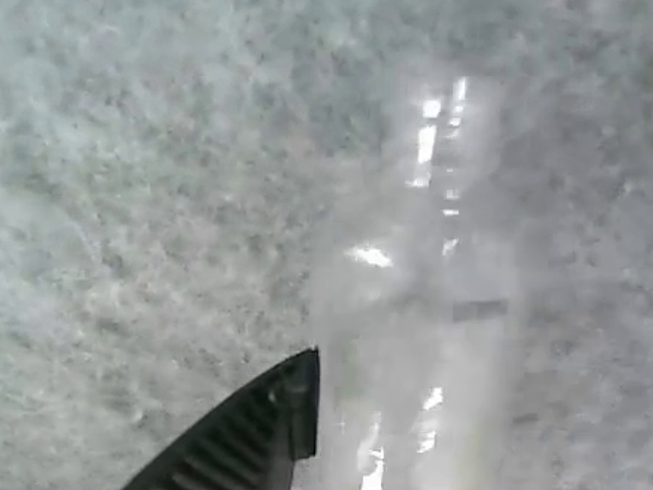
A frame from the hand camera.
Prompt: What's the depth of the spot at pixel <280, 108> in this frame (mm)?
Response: 137 millimeters.

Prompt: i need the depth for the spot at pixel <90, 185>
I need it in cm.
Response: I'd say 15.3 centimeters.

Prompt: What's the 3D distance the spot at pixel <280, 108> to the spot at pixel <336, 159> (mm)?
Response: Around 15 millimeters.

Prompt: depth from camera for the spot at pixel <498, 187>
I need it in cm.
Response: It's about 13.6 centimeters away.

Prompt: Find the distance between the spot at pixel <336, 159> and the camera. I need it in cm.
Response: 13.9 centimeters.

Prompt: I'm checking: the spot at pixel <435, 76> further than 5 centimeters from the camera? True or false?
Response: true

